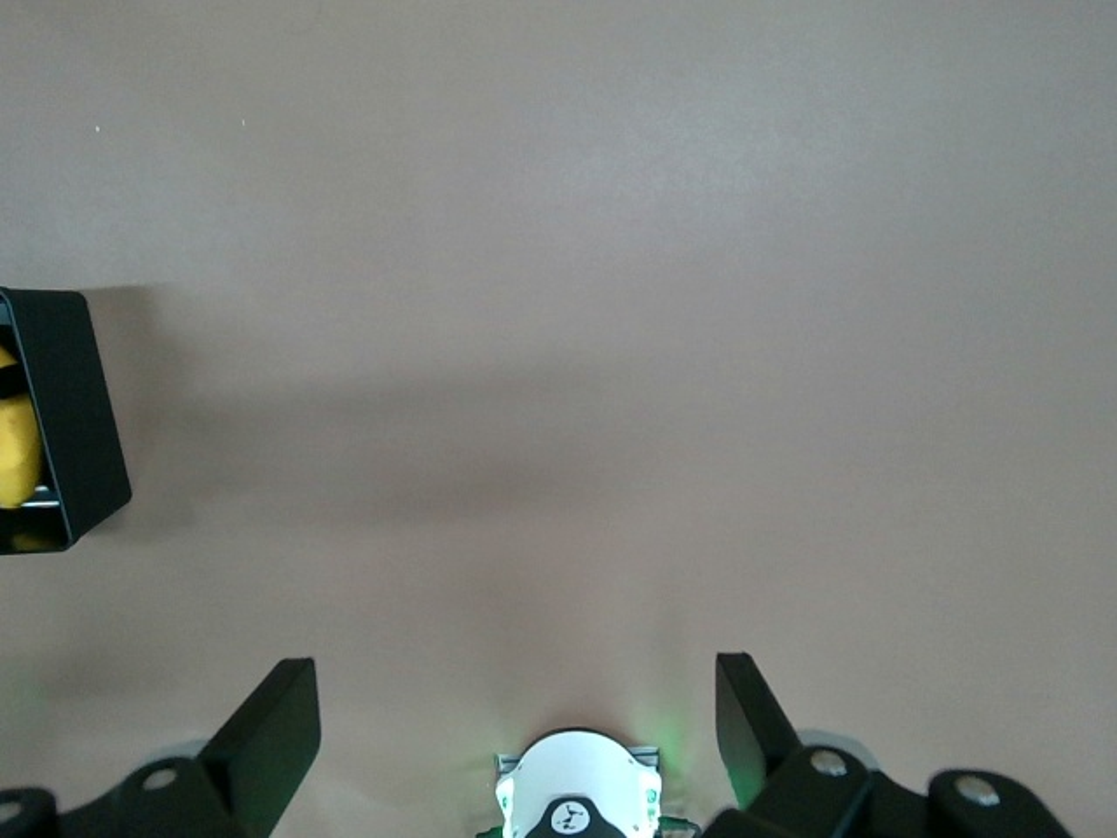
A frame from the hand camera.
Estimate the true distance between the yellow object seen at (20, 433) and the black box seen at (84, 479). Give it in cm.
6.4
